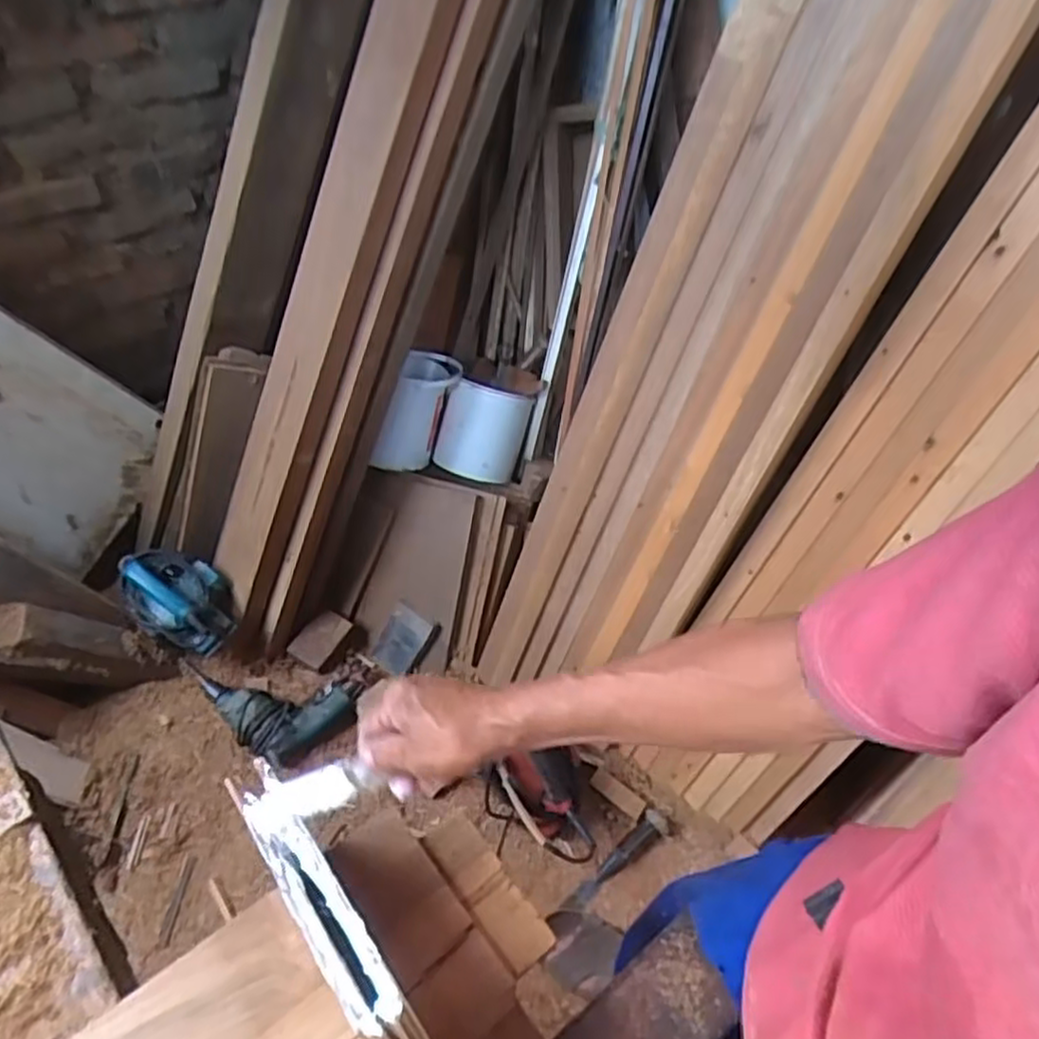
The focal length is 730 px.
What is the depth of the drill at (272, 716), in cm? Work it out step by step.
Edges: (187, 670), (360, 687)
Actual span ≈ 32.4 cm
Span in pixels = √((360 − 187)² + (687 − 670)²) = 174 px
Distance = focal length × actual span ÷ span in pixels = 730 × 32.4 ÷ 174 = 135.9 cm
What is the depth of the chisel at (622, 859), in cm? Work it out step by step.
Edges: (664, 814), (577, 910)
Actual span ≈ 22.2 cm
Span in pixels = √((664 − 577)² + (910 − 814)²) = 130 px
Distance = focal length × actual span ÷ span in pixels = 730 × 22.2 ÷ 130 = 124.7 cm
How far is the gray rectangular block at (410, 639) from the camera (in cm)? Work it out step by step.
Edges: (420, 615), (386, 674)
Actual span ≈ 13.5 cm
Span in pixels = √((420 − 386)² + (674 − 615)²) = 68 px
Distance = focal length × actual span ÷ span in pixels = 730 × 13.5 ÷ 68 = 144.9 cm
